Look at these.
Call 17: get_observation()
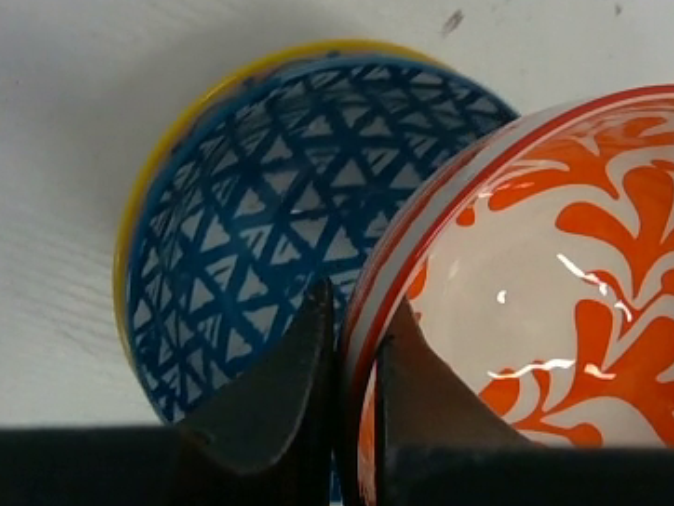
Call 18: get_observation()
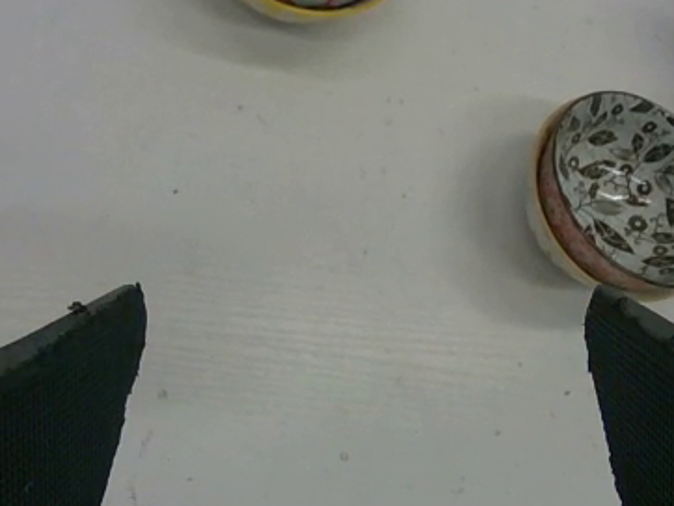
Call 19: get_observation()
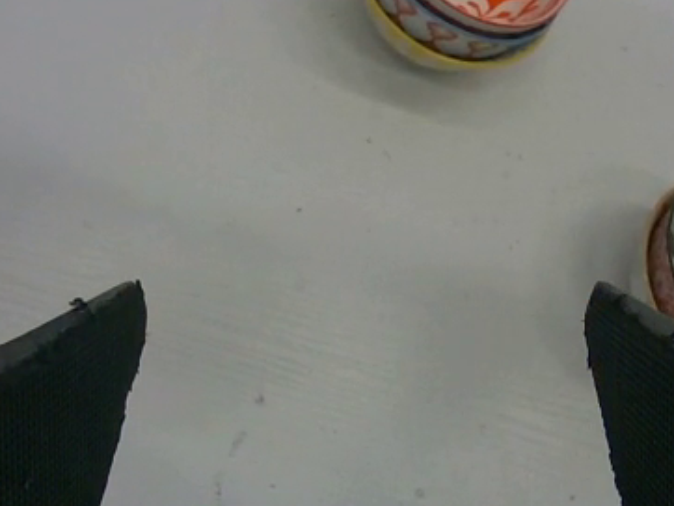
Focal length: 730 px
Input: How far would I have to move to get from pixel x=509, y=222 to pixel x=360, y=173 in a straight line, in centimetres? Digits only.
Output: 9.3
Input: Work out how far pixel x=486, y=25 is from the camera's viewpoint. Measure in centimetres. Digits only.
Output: 35.2
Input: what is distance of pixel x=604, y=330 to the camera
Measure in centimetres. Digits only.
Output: 13.4
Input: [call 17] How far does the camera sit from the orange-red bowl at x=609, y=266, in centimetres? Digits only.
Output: 16.8
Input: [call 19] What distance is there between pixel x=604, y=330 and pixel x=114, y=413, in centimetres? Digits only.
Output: 9.3
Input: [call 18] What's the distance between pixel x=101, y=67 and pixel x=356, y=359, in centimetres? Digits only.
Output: 20.0
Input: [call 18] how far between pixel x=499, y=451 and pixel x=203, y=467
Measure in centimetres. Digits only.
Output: 15.4
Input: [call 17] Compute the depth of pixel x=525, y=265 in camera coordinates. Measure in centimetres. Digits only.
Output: 16.5
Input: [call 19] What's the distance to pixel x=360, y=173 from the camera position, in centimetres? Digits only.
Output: 40.5
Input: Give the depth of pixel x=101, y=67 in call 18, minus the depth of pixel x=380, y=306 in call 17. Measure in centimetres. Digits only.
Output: 26.4
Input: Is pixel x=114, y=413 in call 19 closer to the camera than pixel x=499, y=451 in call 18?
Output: Yes.
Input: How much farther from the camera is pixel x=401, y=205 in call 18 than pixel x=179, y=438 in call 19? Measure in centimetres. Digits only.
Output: 6.0
